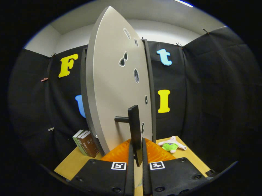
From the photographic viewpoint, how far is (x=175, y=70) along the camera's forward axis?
101.3cm

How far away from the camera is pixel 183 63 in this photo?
100.1cm

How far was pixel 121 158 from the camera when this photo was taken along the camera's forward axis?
2.86 inches

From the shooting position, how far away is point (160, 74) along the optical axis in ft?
3.341

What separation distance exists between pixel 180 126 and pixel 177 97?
0.508m

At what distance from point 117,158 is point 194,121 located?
1249 millimetres

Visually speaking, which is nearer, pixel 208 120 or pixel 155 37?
pixel 208 120

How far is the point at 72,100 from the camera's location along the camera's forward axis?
80.2cm

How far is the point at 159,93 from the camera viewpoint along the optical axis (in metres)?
1.031

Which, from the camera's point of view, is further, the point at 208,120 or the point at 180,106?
the point at 180,106

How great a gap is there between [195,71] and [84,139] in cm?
142.8

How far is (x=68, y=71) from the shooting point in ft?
2.546

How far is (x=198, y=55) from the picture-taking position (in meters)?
0.724

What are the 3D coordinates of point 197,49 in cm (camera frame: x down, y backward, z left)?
(-70.1, -70.0, -77.9)

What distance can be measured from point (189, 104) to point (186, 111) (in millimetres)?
133

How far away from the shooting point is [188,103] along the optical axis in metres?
1.039

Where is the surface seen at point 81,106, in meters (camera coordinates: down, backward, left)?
(0.093, -0.804, 0.501)

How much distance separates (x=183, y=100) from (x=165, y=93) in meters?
0.313

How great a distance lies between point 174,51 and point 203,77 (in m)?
0.577

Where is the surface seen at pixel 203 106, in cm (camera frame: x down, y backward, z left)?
(10.1, -78.5, -82.9)
